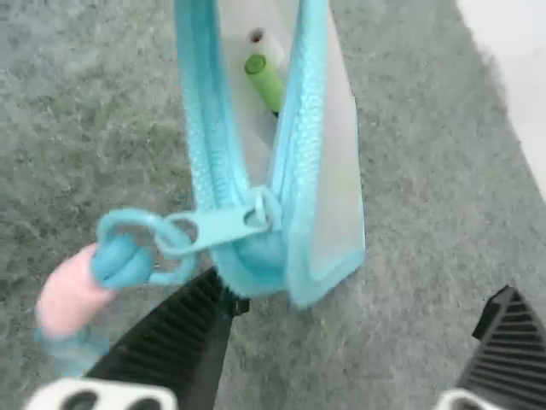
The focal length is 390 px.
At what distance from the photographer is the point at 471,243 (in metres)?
0.339

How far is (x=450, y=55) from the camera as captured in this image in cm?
38.3

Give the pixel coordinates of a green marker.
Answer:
(264, 81)

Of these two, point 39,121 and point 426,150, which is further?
point 426,150

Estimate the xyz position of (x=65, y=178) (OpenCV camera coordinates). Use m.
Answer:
(-0.114, -0.013, 0.218)

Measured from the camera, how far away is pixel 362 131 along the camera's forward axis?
31.8 centimetres

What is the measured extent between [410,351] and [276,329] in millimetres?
111

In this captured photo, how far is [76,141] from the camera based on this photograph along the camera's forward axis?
0.225 metres

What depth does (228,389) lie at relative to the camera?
0.230m

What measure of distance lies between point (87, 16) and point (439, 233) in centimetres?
30.7

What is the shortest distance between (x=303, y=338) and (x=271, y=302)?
32mm

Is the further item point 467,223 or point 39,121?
point 467,223

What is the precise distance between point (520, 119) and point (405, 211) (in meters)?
0.179

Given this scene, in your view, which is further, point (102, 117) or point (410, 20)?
point (410, 20)

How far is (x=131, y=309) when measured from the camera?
21.7 cm

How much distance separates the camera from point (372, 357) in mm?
275

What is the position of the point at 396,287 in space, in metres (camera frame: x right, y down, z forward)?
(0.097, 0.066, 0.297)

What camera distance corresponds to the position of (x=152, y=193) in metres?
0.237
